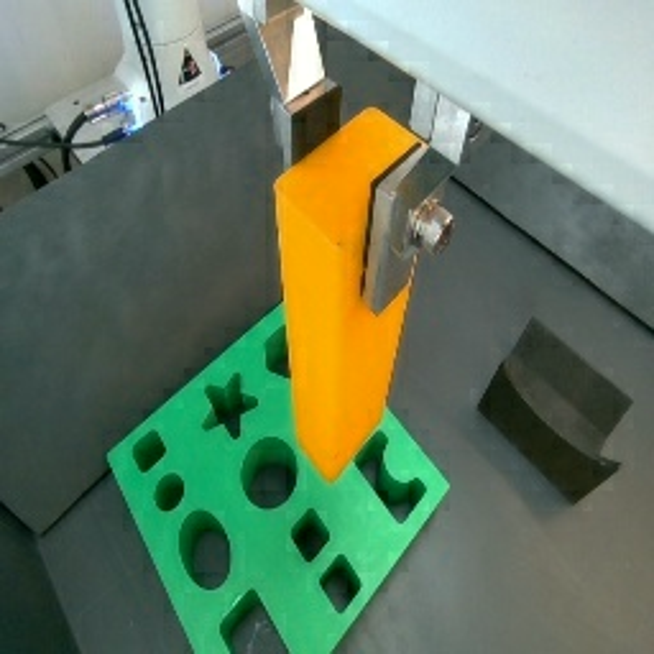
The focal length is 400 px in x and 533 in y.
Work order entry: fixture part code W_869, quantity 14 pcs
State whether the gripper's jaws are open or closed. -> The gripper's jaws are closed on a block, holding it between them.
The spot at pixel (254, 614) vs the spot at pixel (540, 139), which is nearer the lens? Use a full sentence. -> Looking at the spot at pixel (254, 614) and the spot at pixel (540, 139), what sits nearer the lens is the spot at pixel (540, 139).
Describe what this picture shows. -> A robot gripper holds a long orange block above a green board with variously shaped holes, with a dark curved block lying nearby on a grey surface.
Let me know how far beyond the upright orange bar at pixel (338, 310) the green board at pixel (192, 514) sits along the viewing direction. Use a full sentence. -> The depth of the green board at pixel (192, 514) exceeds that of the upright orange bar at pixel (338, 310) by 22.1 cm.
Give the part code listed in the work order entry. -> W_869
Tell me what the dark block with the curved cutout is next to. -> The green board with holes
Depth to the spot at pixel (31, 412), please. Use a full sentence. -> The spot at pixel (31, 412) is at a depth of 37.5 cm.
